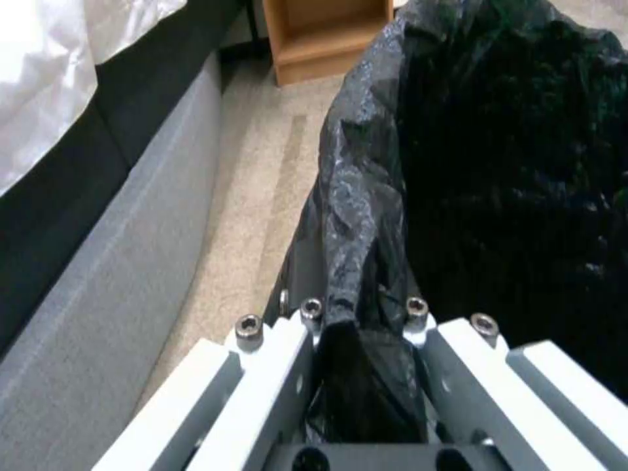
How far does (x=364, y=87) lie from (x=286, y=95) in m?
0.968

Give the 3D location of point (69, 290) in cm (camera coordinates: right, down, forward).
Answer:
(-27.9, 4.8, 36.4)

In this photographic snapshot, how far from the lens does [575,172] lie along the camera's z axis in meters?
0.178

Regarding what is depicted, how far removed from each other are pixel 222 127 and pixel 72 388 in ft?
2.406

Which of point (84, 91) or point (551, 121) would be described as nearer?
point (551, 121)

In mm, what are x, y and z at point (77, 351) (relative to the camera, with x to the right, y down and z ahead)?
(-271, 101, 364)

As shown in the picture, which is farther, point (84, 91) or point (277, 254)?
point (277, 254)

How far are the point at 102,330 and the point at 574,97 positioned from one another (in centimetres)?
48.4

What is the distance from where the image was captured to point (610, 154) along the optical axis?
16.9 centimetres

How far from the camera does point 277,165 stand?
79.9cm

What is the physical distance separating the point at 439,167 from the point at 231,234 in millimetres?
539

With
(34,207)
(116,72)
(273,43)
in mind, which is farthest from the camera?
(273,43)

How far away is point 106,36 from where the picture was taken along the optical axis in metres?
0.405

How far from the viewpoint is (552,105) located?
0.171 metres

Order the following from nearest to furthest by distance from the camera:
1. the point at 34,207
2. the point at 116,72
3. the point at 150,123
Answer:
the point at 34,207 < the point at 116,72 < the point at 150,123

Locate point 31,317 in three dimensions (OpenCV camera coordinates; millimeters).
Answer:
(-297, 65, 334)

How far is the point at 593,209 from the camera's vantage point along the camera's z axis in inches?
7.06

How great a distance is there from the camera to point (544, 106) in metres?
0.172

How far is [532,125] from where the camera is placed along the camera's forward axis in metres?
0.176

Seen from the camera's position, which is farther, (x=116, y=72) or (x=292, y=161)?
(x=292, y=161)

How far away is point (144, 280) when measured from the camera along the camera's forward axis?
47.0cm

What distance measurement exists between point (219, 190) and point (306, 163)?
21.7cm

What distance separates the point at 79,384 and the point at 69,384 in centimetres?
1.5
